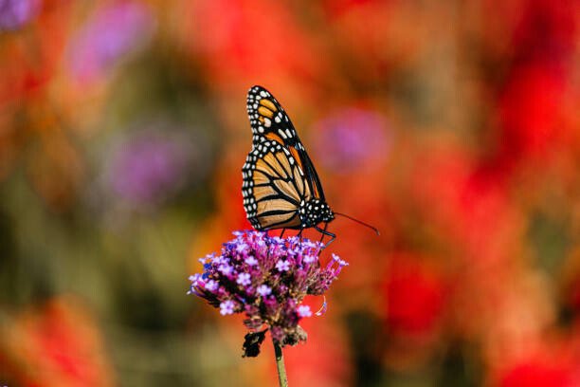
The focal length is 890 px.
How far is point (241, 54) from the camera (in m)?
0.403
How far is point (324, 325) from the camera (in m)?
0.401
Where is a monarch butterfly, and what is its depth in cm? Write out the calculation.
Location: (280, 173)
Endpoints: (255, 87), (300, 231)
Apparent size = sqrt((300 - 255)^2 + (231 - 87)^2) = 151 px
Physical size ≈ 5.5 cm
Distance = focal length * physical size / apparent size = 890 * 5.5 / 151 = 32.4 cm
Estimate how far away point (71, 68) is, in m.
0.440
